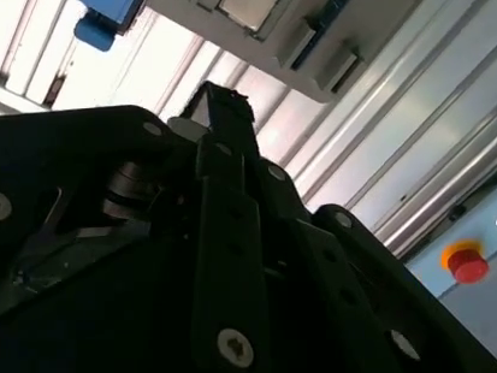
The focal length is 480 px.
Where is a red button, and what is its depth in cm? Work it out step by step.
Location: (468, 266)
Edge pixels: (461, 251), (476, 282)
Size in pixels = √((476 − 461)² + (282 − 251)²) = 34 px
Real size ≈ 3.0 cm
Depth = focal length × real size / size in pixels = 480 × 3.0 / 34 = 42.4 cm
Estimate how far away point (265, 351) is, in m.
0.068
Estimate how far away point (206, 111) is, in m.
0.146
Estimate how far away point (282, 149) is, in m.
0.411
